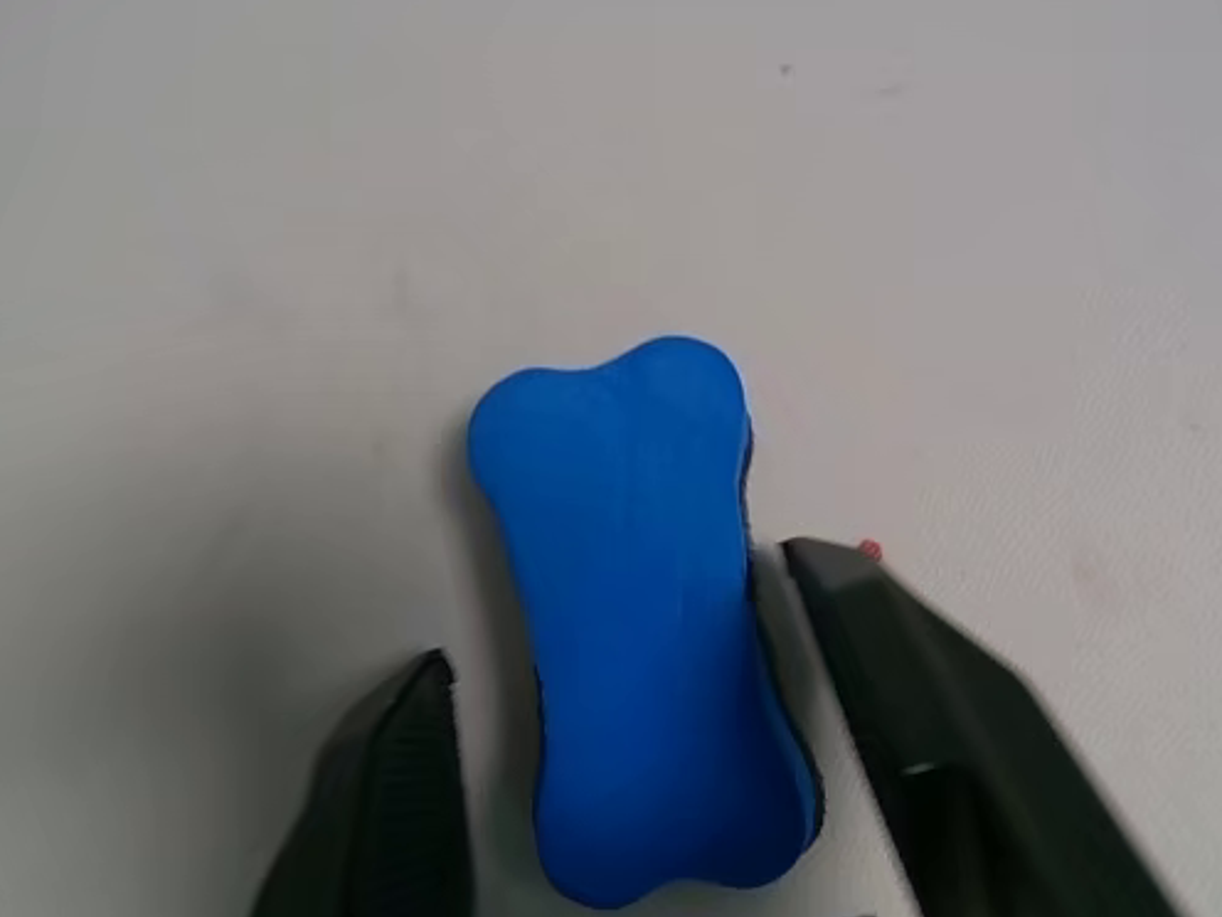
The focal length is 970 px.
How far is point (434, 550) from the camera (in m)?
0.162
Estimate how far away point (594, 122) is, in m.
0.170
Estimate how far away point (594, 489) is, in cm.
13.6
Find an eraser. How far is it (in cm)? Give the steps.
Pixel: (634, 652)
Endpoints: (596, 366), (690, 880)
Size in the image = √((690 − 596)² + (880 − 366)²) = 523 px
Real size ≈ 7.4 cm
Depth = focal length × real size ÷ size in the image = 970 × 7.4 ÷ 523 = 13.7 cm
